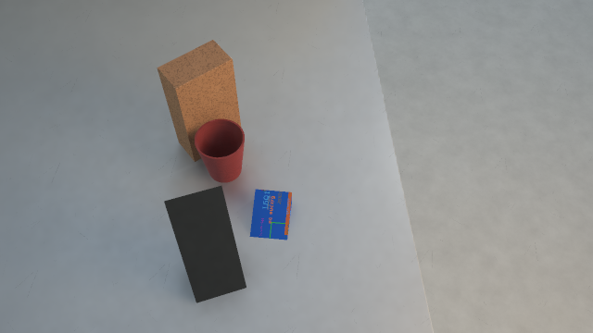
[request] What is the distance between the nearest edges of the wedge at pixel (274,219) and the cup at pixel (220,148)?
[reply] Approx. 0.050 m.
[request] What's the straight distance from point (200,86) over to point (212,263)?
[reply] Approx. 0.277 m.
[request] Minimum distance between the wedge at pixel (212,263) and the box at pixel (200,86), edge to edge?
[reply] Approx. 0.178 m.
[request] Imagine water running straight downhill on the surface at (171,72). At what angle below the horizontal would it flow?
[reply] Approx. 0°.
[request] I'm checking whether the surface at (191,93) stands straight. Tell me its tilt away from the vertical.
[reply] Approx. 0°.
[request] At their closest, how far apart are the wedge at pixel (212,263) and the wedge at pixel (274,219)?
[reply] Approx. 0.029 m.
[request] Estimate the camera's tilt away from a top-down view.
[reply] Approx. 34°.
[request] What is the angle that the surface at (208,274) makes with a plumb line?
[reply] Approx. 25°.
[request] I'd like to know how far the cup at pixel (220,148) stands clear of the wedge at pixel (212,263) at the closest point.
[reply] Approx. 0.107 m.
